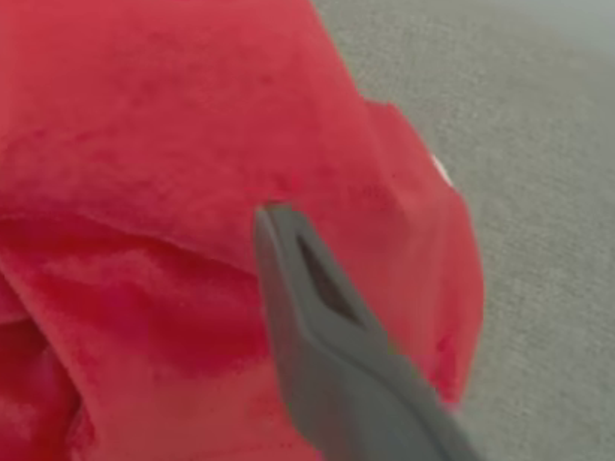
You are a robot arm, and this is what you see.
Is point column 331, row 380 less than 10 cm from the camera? yes
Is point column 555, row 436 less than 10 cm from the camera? no
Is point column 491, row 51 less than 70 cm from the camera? yes
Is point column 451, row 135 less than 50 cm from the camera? yes
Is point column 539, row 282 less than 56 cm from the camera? yes
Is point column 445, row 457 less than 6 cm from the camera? no
